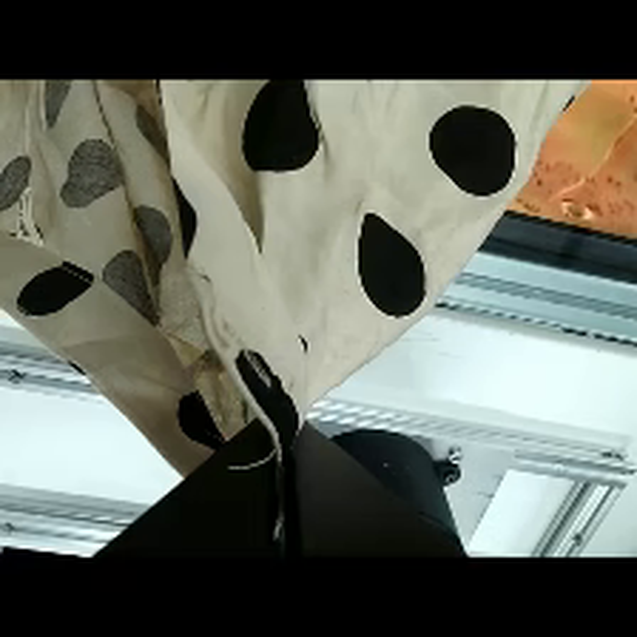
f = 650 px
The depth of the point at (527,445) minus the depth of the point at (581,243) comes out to eight centimetres.
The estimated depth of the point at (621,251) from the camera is thirty-eight centimetres.
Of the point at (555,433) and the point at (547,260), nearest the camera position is the point at (547,260).
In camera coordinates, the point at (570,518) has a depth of fifty centimetres.
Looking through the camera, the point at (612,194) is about thirty-six centimetres away.
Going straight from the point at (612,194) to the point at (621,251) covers four centimetres.
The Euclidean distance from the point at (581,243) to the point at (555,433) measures fourteen centimetres.
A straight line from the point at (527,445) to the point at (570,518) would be nine centimetres long.
